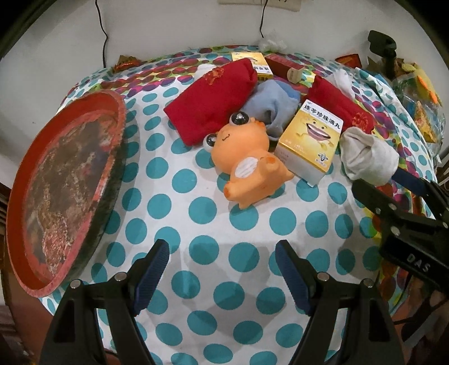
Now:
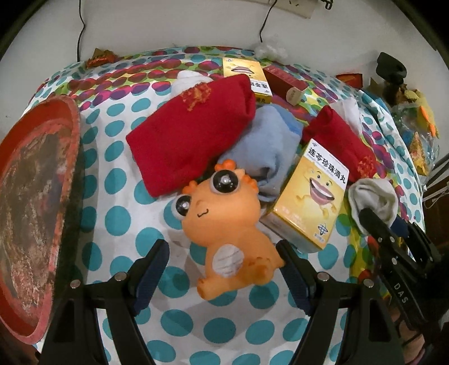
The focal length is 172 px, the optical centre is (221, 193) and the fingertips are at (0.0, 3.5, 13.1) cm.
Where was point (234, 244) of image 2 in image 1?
[250, 156]
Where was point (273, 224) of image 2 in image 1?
[282, 156]
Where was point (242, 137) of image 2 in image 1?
[250, 98]
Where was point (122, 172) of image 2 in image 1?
[160, 135]
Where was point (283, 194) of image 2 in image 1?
[285, 132]
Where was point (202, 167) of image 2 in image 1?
[223, 120]
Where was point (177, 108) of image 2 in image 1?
[201, 84]
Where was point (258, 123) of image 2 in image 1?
[261, 89]
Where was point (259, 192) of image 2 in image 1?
[267, 130]
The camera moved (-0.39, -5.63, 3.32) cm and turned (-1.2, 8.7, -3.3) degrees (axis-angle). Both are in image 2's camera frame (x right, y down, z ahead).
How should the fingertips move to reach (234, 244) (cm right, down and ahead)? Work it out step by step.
In image 1: (250, 156)
Lens distortion: small
Without the rotation = (250, 156) rotated by (1.2, -8.7, 3.3) degrees = (226, 154)
Disparity in y = 154 - 244 = -90 px
Pixels from centre = 154 - 193 = -39 px
Depth = (focal length · move down - pixels from centre · move ahead) / disparity = (172 · (-5.63) - (-39) · 3.32) / (-90) = (-968.36 - (-129.48)) / (-90) = -838.88 / (-90) = 9.3 cm
Right of the camera = (x - centre x) · depth / focal length = (234 - 221) · 9.3 / 172 = 0.7 cm
Down from the camera = (y - centre y) · depth / focal length = (244 - 193) · 9.3 / 172 = 2.8 cm
From the fingertips = (right, down, depth) - fingertips = (0.7, 2.8, 9.3) - (0.0, 3.5, 13.1) = (0.7, -0.7, -3.8) cm
Would closing now pinch that exact spot? maybe
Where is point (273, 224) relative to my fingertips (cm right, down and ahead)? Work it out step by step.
In image 1: (282, 156)
Lens distortion: small
Without the rotation = (282, 156) rotated by (1.2, -8.7, 3.3) degrees = (256, 157)
Disparity in y = 157 - 224 = -67 px
Pixels from centre = 157 - 193 = -36 px
Depth = (focal length · move down - pixels from centre · move ahead) / disparity = (172 · (-5.63) - (-36) · 3.32) / (-67) = (-968.36 - (-119.52)) / (-67) = -848.84 / (-67) = 12.7 cm
Right of the camera ≈ 4.0 cm
Down from the camera ≈ 2.3 cm
From the fingertips = (right, down, depth) - fingertips = (4.0, 2.3, 12.7) - (0.0, 3.5, 13.1) = (4.0, -1.2, -0.4) cm
Would closing now pinch that exact spot? maybe
